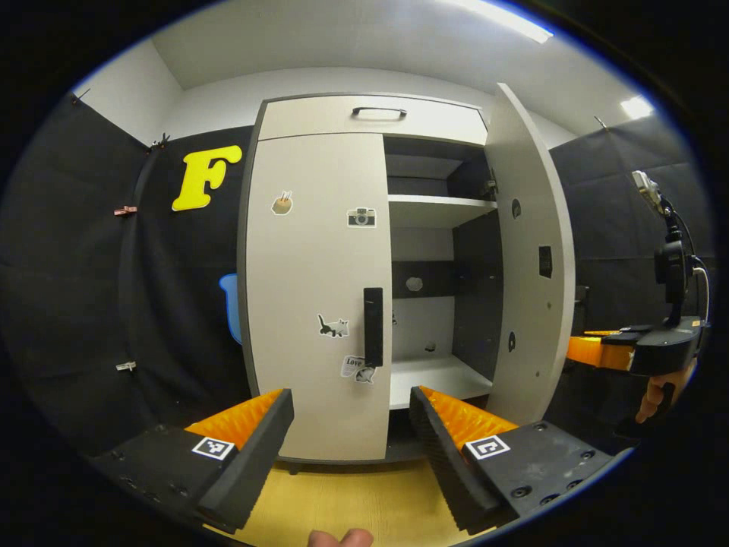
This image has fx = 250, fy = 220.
Q: Camera-wise, the spot at 452,172 or the black vertical handle located at 373,327, which is closer?
A: the black vertical handle located at 373,327
Q: what is distance between the black vertical handle located at 373,327 and the shoe cabinet located at 320,121
A: ~18.4in
Q: Looking at this photo, what's the depth of the shoe cabinet located at 320,121?
A: ~16.2in
Q: What is the depth separation between the spot at 535,165 and the spot at 406,140, the farther of the two?
A: ~6.6in
Q: Length of the straight line joining the spot at 543,226 and the spot at 406,140?
A: ~13.4in
Q: In this picture, how far from the camera is the spot at 504,409?
A: ~13.8in
Q: What distance is the spot at 215,215 from the camera at?
A: ~29.0in
